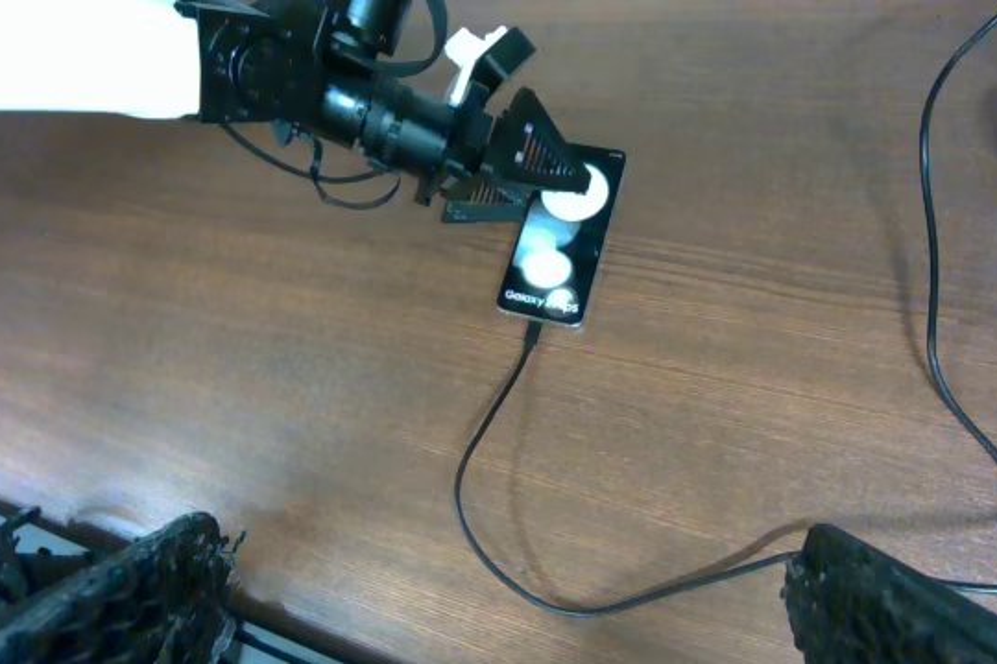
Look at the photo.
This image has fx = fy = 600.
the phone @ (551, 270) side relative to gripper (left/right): right
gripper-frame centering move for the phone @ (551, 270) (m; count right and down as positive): [0.026, 0.087]
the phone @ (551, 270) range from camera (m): 0.490
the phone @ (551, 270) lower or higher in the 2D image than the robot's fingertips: higher
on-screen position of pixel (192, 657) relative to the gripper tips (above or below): below
